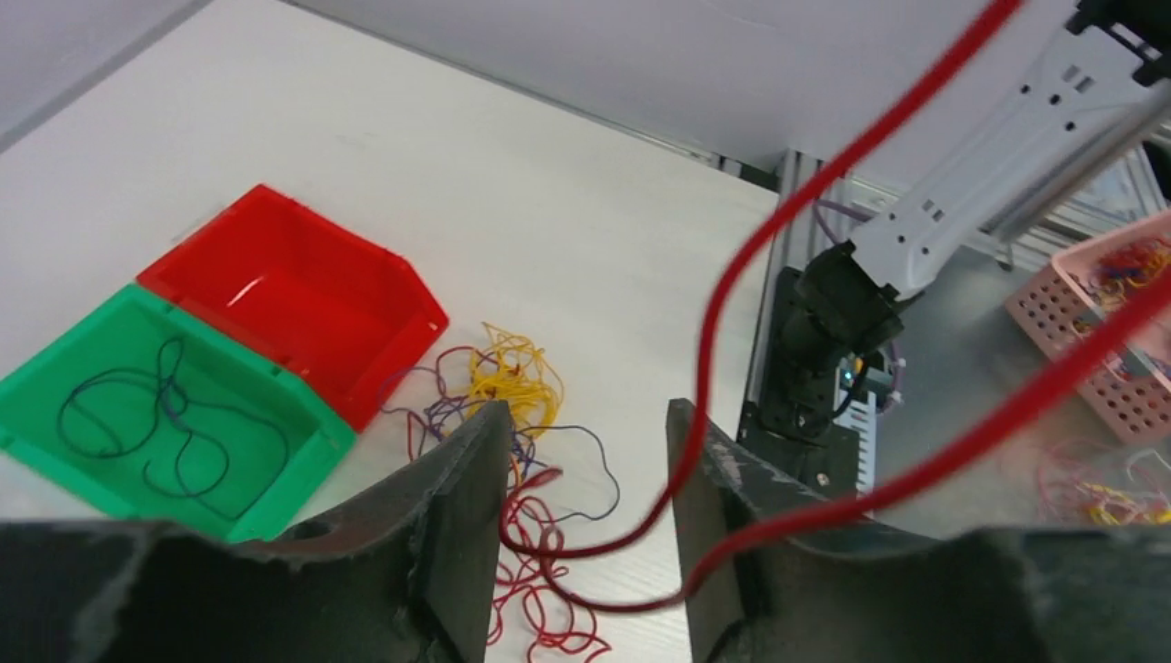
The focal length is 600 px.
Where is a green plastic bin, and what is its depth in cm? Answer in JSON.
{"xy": [156, 417], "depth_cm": 43.1}
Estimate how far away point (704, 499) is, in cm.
9.8
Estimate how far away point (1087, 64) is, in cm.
33.8
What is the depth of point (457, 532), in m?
0.091
